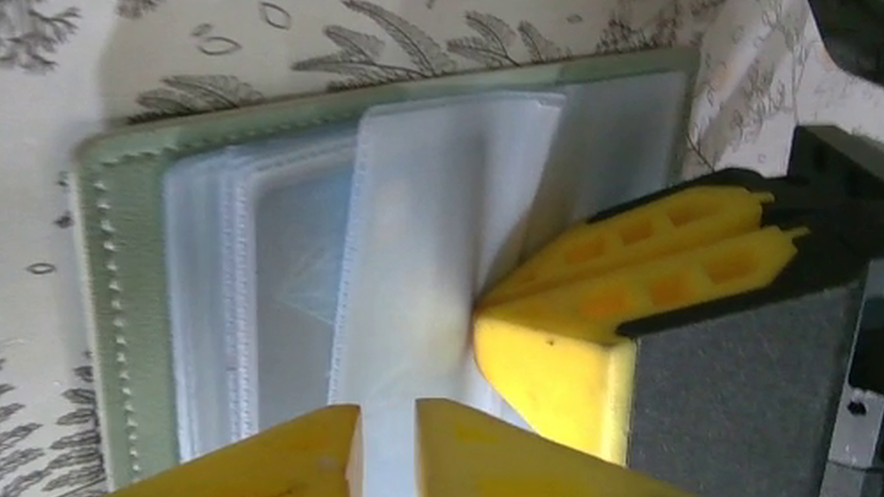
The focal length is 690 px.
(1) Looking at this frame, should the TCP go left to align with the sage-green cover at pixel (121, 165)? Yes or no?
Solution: yes
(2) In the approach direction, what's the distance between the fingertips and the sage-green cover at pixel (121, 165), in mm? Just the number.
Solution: 17
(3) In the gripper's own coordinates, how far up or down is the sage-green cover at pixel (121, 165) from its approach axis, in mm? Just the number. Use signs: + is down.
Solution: -33
